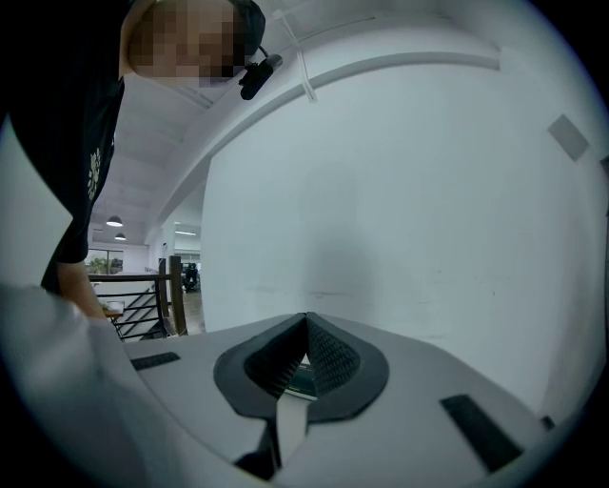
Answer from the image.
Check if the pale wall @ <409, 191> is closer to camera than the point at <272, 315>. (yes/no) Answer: Yes.
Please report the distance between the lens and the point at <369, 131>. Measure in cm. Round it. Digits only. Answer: 45
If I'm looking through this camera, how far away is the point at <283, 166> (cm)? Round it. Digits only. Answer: 64
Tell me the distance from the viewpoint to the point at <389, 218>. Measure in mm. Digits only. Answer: 409
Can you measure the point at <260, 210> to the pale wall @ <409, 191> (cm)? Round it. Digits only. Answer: 63
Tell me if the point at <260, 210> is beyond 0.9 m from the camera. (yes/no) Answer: No.
